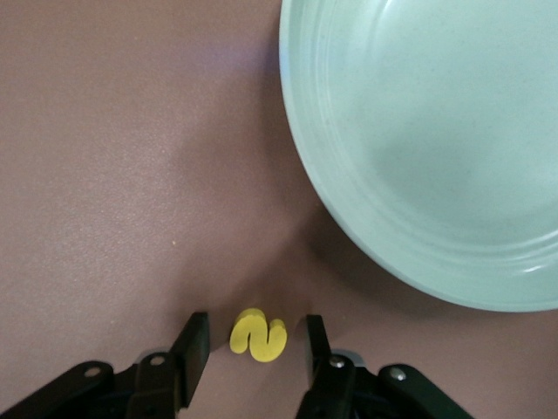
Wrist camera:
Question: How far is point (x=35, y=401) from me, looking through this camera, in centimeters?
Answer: 10cm.

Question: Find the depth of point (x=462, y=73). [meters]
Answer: 0.14m.

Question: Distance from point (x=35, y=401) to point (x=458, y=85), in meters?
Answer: 0.19m.

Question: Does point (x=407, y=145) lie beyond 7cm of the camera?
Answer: Yes.

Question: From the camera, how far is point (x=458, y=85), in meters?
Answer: 0.14m.

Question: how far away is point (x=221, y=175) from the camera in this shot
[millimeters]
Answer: 147mm.

